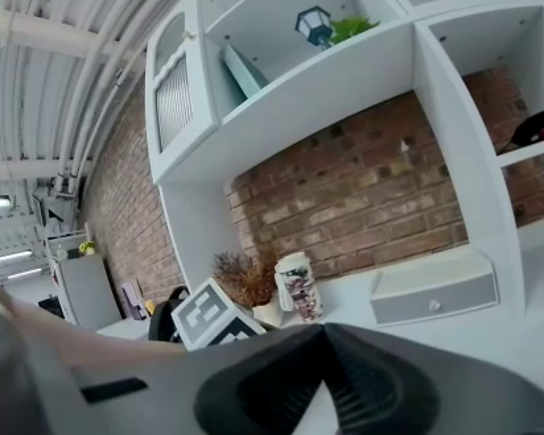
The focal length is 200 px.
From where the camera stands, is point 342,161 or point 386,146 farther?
point 342,161

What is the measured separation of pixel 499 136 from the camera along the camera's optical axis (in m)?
0.292

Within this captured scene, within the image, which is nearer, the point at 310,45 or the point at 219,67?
the point at 219,67

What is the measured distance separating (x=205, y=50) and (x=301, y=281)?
631mm

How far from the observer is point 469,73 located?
0.868ft

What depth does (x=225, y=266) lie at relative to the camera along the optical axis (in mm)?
628

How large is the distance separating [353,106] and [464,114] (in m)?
0.293

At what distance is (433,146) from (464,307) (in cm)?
42.3

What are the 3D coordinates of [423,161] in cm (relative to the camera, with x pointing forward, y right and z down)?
(43.3, 40.5, -16.1)

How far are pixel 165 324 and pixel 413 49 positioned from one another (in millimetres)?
1044

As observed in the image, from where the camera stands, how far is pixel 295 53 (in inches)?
21.32

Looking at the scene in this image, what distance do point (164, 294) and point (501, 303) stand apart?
161.8cm

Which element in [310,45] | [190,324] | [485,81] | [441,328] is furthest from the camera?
[310,45]

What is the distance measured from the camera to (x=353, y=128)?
0.534 metres

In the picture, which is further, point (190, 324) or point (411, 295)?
point (411, 295)

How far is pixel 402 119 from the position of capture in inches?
17.75

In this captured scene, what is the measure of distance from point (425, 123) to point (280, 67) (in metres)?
0.488

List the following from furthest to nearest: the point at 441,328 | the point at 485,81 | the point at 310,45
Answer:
1. the point at 310,45
2. the point at 485,81
3. the point at 441,328

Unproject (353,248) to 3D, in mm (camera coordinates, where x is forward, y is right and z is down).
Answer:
(571, 246, 97)

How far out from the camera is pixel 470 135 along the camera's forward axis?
7.09 inches

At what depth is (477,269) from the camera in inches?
8.82

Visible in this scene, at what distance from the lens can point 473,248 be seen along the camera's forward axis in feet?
0.970

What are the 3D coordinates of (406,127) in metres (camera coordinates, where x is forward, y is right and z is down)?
(0.447, 0.362, -0.263)
